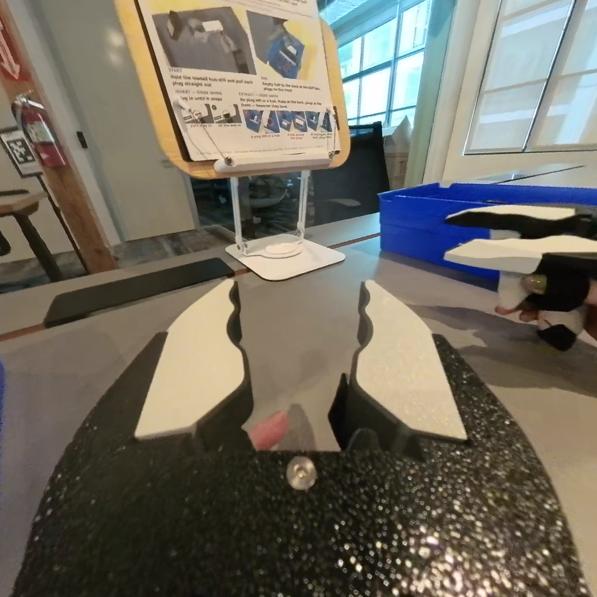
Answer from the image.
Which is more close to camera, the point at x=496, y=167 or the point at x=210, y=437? point at x=210, y=437
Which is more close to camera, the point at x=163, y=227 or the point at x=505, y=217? point at x=505, y=217
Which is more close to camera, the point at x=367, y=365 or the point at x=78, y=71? point at x=367, y=365
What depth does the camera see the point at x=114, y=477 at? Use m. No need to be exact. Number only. 0.05
